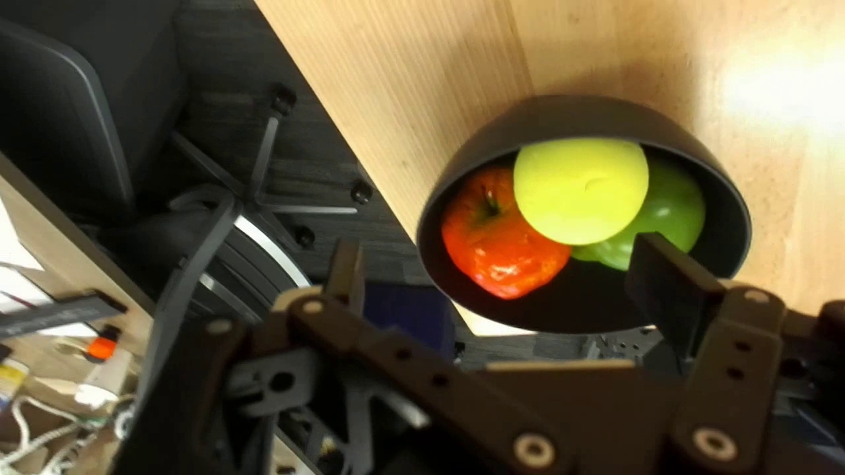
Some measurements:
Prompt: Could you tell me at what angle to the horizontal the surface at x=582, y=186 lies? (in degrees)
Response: 32°

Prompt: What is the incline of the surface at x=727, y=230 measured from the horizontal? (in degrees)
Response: 71°

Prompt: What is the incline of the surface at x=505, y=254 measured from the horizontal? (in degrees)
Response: 33°

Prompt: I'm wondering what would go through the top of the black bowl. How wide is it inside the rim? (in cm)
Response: 16.7 centimetres

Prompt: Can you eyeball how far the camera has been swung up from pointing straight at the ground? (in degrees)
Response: 52°

